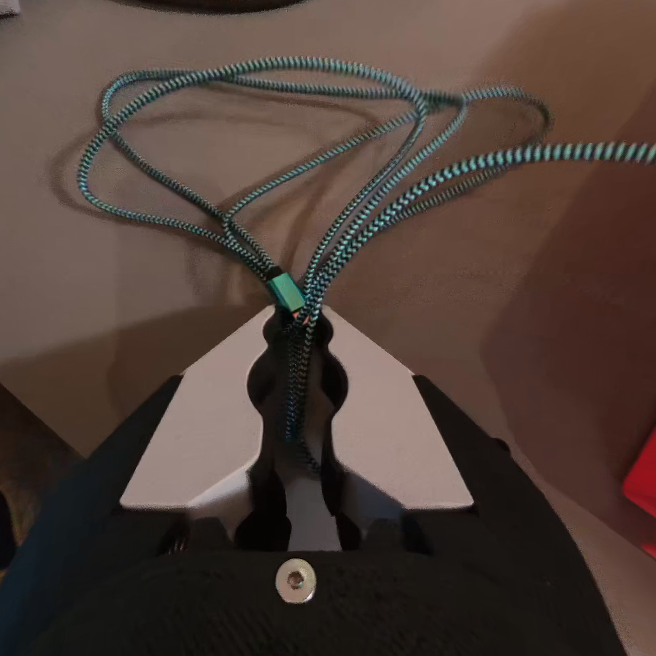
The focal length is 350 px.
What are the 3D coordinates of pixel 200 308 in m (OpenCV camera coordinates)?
(-0.059, -0.009, 0.154)

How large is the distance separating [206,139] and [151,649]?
191 millimetres

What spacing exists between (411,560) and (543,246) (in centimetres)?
16.2

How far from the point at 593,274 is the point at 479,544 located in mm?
155

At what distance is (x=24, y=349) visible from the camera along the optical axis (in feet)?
0.474

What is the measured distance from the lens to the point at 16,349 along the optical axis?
14.4 centimetres

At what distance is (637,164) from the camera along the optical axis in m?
0.181

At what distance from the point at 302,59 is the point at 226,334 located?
0.469ft

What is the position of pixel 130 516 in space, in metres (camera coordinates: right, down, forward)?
(-0.036, 0.034, 0.058)

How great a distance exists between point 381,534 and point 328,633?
18 millimetres

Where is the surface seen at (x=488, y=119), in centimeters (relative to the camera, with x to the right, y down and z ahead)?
(7.7, -10.1, 18.2)

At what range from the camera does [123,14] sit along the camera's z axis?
0.183 metres

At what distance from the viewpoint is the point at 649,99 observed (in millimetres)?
189

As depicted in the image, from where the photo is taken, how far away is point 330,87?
0.594 ft

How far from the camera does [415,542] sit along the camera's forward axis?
63 millimetres

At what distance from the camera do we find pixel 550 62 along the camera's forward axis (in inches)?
7.52

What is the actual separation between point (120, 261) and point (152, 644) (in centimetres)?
15.5

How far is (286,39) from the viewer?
0.186 metres
